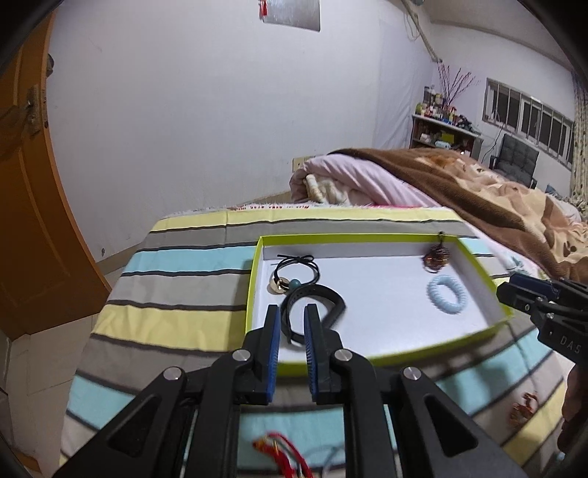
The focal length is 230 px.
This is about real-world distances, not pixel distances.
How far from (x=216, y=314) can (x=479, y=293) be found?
31.3 centimetres

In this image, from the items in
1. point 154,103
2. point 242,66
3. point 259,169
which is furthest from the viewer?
point 259,169

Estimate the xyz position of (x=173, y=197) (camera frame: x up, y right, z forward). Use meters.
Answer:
(0.285, -0.605, 1.034)

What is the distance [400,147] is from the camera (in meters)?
1.90

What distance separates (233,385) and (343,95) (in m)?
1.67

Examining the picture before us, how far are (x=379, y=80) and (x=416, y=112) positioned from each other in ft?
2.45

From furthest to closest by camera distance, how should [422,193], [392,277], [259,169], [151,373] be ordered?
[259,169] > [422,193] > [392,277] > [151,373]

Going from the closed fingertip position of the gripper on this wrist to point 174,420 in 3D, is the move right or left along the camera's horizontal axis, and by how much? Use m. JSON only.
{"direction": "left", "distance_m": 0.034}

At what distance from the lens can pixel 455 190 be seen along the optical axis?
1.706 ft

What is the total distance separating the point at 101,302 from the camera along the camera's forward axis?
2.344ft

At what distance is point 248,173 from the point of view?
1.22 metres

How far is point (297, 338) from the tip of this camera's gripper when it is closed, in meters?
0.06

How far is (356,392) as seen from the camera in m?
0.06

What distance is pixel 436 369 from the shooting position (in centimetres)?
15.4

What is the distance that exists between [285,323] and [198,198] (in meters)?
1.11

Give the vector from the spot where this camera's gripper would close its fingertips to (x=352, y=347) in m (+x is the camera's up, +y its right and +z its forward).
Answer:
(-0.047, 0.054, 0.047)

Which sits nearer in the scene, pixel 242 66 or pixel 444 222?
pixel 444 222

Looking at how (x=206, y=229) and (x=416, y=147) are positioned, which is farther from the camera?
(x=416, y=147)

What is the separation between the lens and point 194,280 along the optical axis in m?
0.24

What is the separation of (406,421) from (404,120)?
2400 millimetres

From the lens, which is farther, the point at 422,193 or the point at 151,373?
the point at 422,193

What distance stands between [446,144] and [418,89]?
659 millimetres

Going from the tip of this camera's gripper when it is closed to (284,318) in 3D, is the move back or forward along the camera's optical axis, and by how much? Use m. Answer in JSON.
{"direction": "forward", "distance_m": 0.059}

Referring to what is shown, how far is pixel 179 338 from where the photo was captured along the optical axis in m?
0.18

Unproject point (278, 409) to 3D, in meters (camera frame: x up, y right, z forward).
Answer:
(-0.117, -0.010, 0.139)

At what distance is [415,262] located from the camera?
10.47 inches

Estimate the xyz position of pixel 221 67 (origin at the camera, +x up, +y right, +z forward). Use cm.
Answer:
(89.3, -33.3, 78.2)
